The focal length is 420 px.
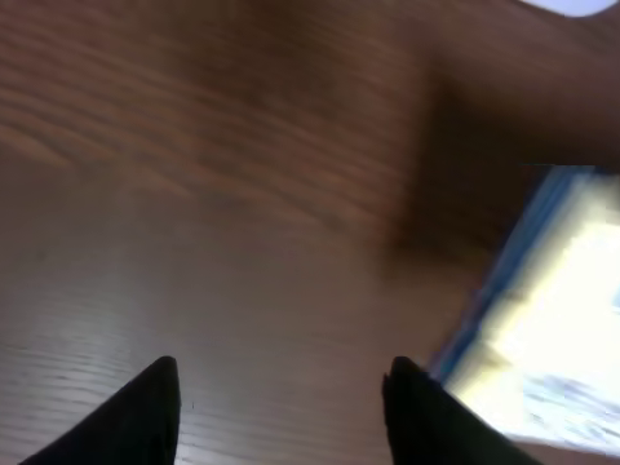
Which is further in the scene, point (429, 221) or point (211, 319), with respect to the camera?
point (429, 221)

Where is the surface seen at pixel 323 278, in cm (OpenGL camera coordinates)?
(0.9, -3.2, -29.3)

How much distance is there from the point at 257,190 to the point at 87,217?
107 mm

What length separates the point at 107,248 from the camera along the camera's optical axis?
24.9cm

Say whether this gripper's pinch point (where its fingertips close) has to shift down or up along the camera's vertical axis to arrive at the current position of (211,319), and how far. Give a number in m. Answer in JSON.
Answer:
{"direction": "down", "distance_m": 0.023}

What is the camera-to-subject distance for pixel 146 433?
3.01 inches

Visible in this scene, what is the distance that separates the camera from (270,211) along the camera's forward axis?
280 mm

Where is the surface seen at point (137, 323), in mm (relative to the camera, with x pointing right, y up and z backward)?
(-109, -57, -257)

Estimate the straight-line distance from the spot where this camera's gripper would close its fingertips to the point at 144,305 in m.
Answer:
0.189

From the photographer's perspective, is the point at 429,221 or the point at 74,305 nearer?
the point at 74,305

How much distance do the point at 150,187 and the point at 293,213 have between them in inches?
3.72

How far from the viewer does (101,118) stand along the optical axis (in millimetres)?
244

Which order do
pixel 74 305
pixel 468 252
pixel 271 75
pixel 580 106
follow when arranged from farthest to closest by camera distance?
1. pixel 580 106
2. pixel 468 252
3. pixel 271 75
4. pixel 74 305

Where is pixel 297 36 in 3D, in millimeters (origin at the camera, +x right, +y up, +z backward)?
(-9, 131, -279)

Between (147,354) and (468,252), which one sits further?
(468,252)

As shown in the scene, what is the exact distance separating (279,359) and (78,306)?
13.4cm

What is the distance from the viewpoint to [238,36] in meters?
0.267

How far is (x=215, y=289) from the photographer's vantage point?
0.888 ft

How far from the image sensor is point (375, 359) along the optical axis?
0.309 m

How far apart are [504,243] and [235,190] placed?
0.701 ft

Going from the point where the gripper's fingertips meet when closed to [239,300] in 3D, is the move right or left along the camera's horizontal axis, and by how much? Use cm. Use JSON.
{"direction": "left", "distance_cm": 3.9}

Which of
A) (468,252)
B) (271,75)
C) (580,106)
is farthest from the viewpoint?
(580,106)

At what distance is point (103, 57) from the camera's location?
243mm

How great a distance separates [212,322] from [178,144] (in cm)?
11.7

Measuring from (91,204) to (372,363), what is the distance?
22.0 centimetres

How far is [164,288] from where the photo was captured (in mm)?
261

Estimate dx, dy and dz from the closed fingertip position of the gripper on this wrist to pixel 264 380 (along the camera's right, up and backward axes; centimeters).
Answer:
(-2.3, -6.7, -18.9)
